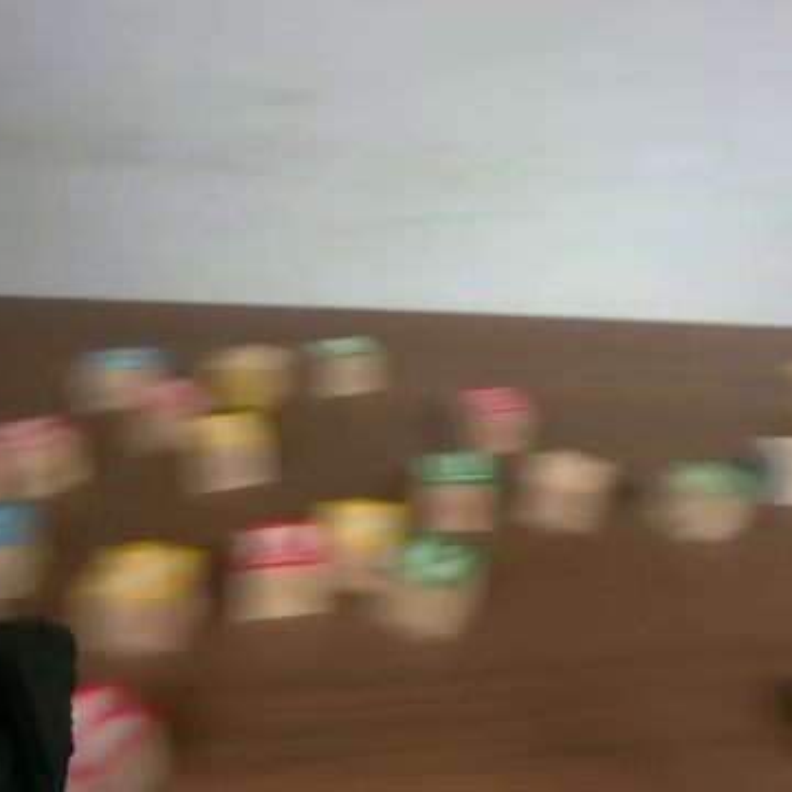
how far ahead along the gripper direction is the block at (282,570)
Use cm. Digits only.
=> 16.9
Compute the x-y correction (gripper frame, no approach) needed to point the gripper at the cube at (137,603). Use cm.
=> left by 11.2, down by 12.4
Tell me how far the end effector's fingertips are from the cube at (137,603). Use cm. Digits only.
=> 22.0
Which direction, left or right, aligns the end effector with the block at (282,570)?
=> left
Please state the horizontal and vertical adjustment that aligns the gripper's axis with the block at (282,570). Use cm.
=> left by 5.9, down by 12.8
